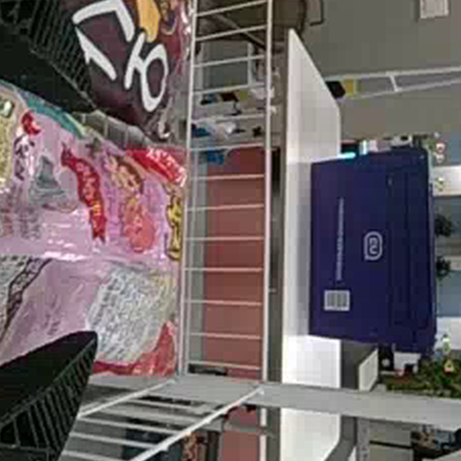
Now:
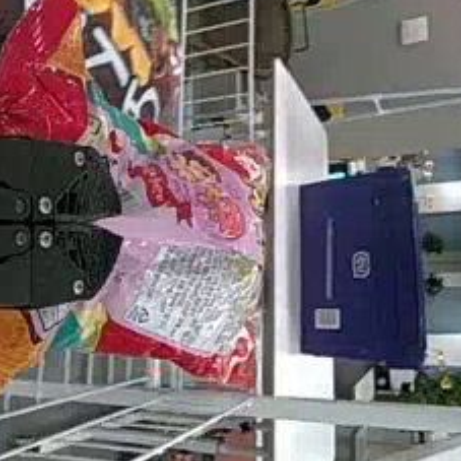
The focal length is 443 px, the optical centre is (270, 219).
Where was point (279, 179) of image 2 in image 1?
[291, 155]
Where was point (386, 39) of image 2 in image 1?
[402, 15]
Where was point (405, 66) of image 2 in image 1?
[422, 42]
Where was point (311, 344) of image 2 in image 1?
[320, 326]
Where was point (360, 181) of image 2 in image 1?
[375, 159]
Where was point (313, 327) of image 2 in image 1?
[322, 309]
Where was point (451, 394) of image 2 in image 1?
[454, 378]
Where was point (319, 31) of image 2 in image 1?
[335, 4]
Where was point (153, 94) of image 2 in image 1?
[161, 52]
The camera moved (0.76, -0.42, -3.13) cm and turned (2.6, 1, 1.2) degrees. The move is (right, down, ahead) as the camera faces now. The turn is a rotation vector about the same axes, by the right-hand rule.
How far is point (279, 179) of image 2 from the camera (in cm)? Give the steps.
Match in image 1: (291, 155)
Lens distortion: small
With the camera's turn undone = (291, 155) rotated by (-2.6, -1, -1.2) degrees = (282, 175)
Parallax in y = 175 - 179 = -4 px, too small to triangulate
Depth by eye: about 120.9 cm
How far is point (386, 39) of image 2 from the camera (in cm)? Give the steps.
Match in image 1: (402, 15)
Lens distortion: small
With the camera's turn undone = (402, 15) rotated by (-2.6, -1, -1.2) degrees = (387, 37)
Parallax in y = 37 - 39 = -2 px, too small to triangulate
Depth by eye: about 215.2 cm
